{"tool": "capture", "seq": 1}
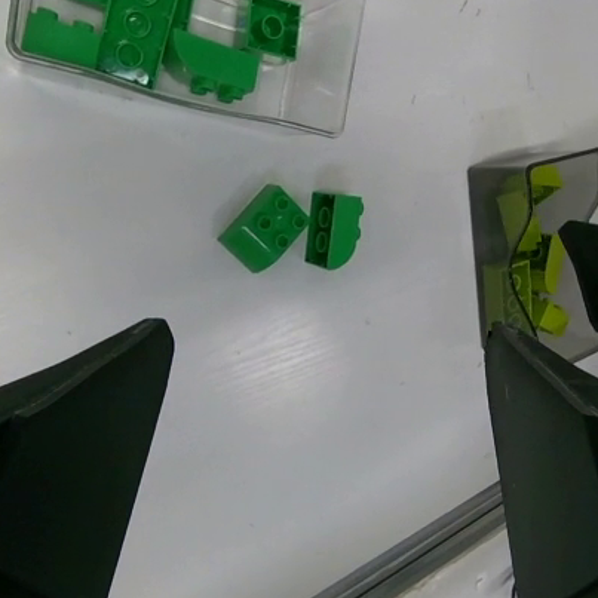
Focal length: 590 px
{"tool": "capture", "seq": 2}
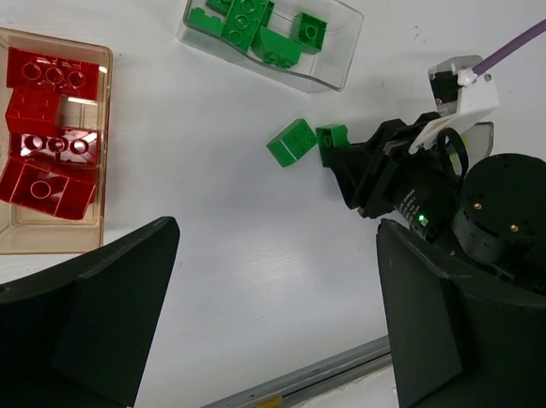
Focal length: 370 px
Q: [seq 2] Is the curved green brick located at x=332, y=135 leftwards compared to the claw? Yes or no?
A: no
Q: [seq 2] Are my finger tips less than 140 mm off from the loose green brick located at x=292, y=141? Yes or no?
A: no
